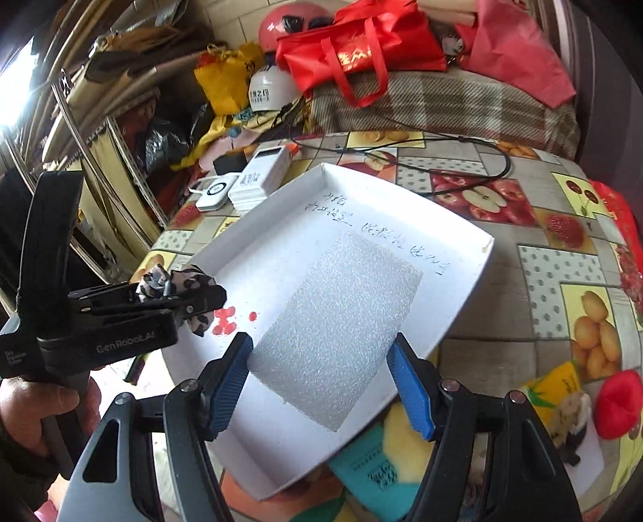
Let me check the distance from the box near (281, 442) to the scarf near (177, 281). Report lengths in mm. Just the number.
150
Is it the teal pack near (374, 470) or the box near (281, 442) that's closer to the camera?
teal pack
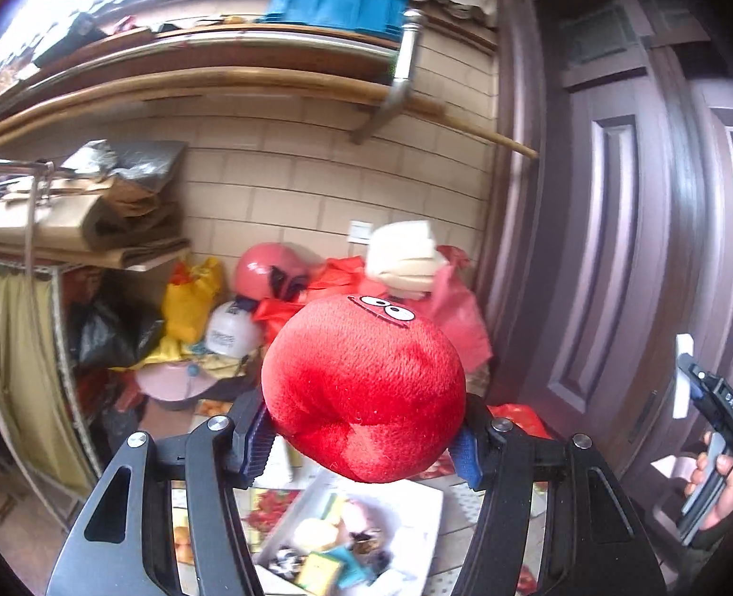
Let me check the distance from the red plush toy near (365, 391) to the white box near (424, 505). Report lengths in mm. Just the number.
584
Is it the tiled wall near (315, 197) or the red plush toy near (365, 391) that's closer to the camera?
red plush toy
